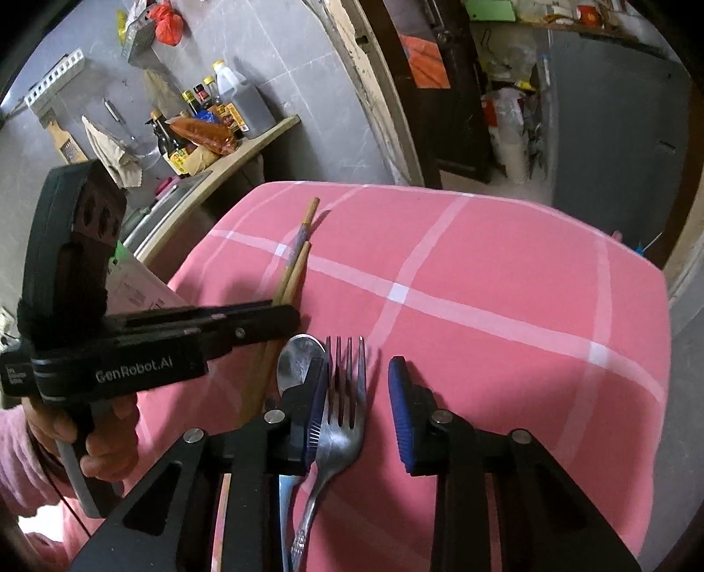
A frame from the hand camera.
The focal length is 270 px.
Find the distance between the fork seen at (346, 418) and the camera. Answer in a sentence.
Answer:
Along the camera's viewing axis, the fork seen at (346, 418) is 11.4 centimetres out.
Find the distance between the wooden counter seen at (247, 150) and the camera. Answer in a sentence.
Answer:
Along the camera's viewing axis, the wooden counter seen at (247, 150) is 52.2 centimetres out.
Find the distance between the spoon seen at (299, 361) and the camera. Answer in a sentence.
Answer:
Along the camera's viewing axis, the spoon seen at (299, 361) is 13.7 centimetres out.
